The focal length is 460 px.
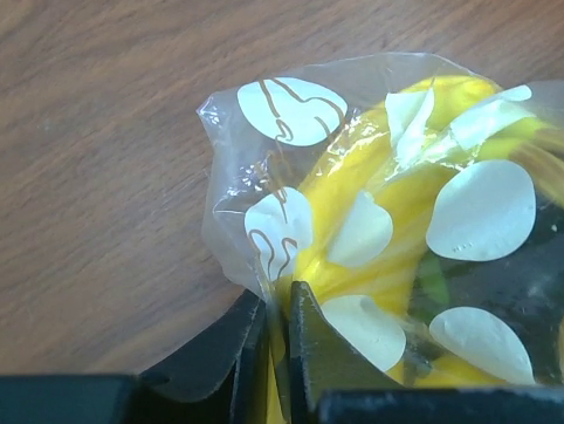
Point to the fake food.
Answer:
[338,182]

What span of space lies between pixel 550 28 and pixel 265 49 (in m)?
0.131

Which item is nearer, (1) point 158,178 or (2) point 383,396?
(2) point 383,396

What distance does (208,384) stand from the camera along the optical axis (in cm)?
7.0

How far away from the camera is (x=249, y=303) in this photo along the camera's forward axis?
0.390 feet

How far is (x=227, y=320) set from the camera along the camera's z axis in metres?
0.107

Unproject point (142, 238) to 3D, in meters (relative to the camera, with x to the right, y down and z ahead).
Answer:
(-0.062, 0.012, 0.205)

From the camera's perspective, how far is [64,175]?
20.5 centimetres

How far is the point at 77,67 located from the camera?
0.203 metres

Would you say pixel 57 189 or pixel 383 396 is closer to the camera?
pixel 383 396

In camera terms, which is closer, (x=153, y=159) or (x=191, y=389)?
(x=191, y=389)

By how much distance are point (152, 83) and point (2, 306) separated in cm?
11.9

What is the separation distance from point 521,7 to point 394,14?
5.8cm

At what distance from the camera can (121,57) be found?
203mm

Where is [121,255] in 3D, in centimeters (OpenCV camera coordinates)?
(-7.1, 1.9, 20.6)

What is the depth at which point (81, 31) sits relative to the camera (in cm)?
20.3

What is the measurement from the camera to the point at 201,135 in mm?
204

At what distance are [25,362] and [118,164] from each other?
3.85 inches
